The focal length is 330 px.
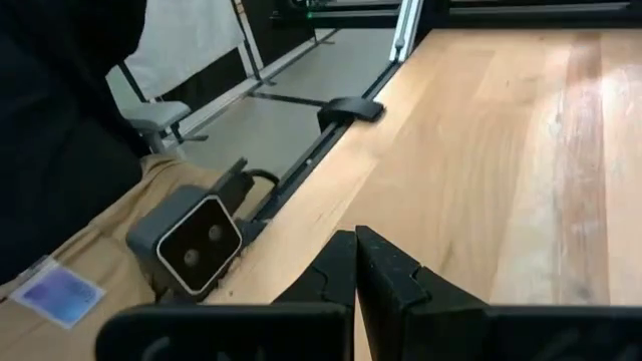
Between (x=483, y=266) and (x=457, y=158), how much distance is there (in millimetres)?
91

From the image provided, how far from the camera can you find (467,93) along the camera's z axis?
30.3 cm

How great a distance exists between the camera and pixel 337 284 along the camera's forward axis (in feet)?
0.216

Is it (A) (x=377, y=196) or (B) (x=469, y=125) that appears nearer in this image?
(A) (x=377, y=196)

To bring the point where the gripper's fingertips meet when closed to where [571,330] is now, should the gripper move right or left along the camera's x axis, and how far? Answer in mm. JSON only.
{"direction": "right", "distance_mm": 17}

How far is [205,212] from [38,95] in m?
0.534

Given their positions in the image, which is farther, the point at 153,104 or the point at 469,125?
the point at 153,104

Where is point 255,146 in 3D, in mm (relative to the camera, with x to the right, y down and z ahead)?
(-383, -190, 1834)

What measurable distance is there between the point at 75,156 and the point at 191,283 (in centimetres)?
52.6

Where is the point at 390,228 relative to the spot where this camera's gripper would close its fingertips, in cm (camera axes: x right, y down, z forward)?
(3.1, 1.1, 9.2)

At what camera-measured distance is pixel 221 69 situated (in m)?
2.316

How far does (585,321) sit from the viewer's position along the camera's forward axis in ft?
0.116

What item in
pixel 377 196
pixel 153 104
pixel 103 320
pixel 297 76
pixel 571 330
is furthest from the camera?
pixel 297 76

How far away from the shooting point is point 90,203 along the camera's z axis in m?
0.562

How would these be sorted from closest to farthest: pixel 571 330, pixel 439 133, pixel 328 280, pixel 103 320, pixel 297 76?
pixel 571 330
pixel 328 280
pixel 439 133
pixel 103 320
pixel 297 76

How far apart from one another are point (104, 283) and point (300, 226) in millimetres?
450

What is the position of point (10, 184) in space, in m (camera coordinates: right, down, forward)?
(-0.453, 0.005, 0.467)

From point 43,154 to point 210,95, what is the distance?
1896 mm

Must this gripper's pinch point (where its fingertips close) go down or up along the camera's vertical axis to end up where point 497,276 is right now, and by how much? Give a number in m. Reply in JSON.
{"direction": "down", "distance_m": 0.031}

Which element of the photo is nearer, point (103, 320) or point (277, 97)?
point (103, 320)

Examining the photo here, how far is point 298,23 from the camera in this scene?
1.794 feet

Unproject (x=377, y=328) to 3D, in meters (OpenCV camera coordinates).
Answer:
(0.013, 0.035, 0.078)

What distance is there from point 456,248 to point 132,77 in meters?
2.097

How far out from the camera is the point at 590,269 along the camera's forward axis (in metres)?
0.160

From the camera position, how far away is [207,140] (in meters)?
1.990

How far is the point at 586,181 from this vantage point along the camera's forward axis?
0.201 meters

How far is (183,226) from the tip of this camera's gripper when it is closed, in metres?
0.097
